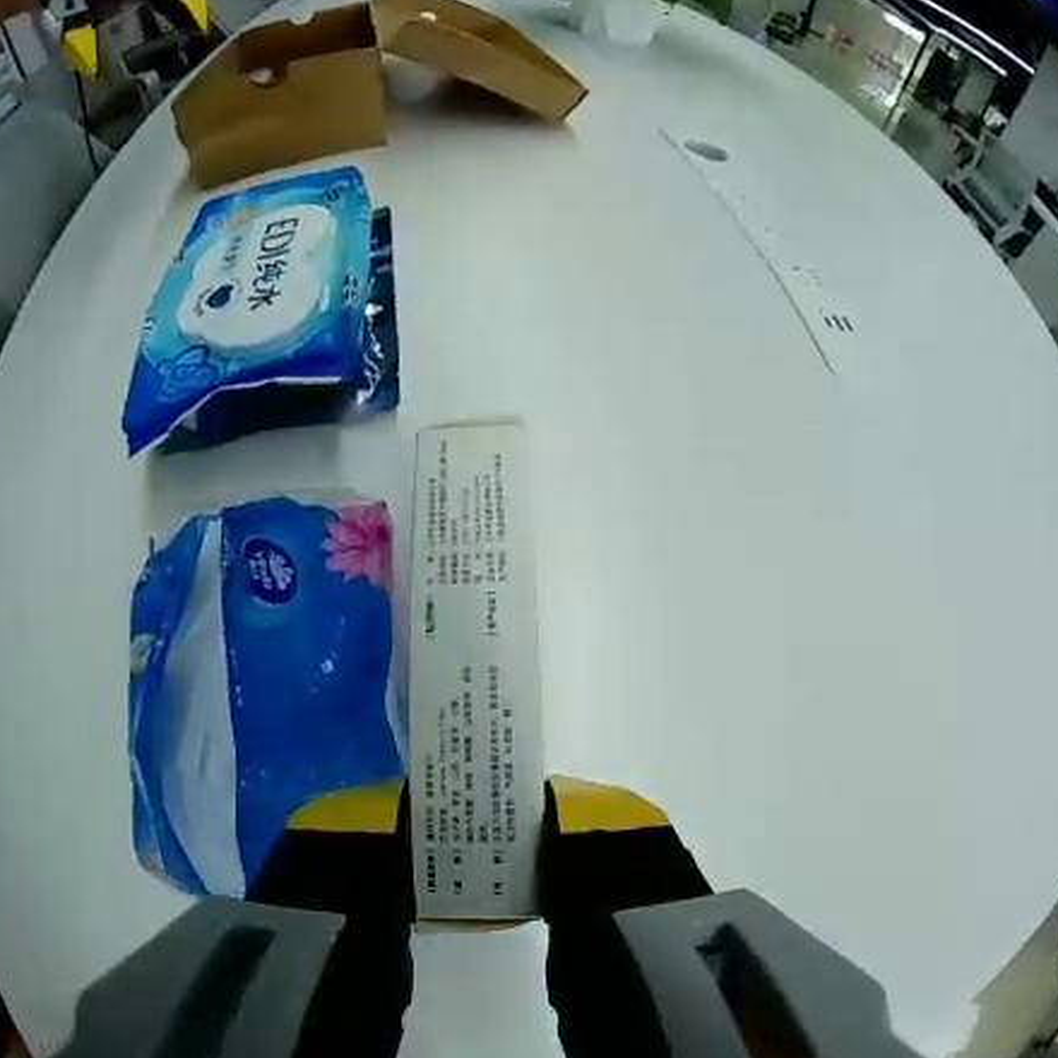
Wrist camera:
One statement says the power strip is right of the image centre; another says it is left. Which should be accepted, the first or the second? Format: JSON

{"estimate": "the first"}

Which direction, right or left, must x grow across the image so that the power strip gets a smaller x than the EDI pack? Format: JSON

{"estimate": "left"}

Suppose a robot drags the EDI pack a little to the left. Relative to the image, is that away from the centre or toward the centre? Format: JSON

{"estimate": "away from the centre"}

